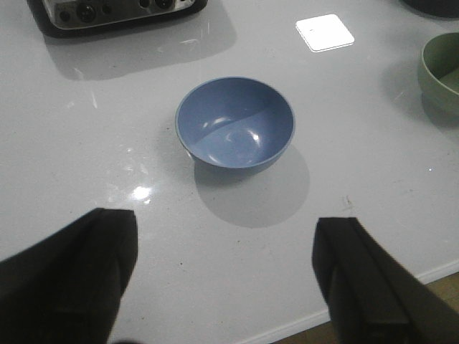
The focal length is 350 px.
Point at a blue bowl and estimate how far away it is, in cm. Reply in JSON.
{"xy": [234, 122], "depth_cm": 45.6}
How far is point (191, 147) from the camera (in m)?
0.424
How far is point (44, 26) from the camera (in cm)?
52.5
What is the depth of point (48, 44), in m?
0.556
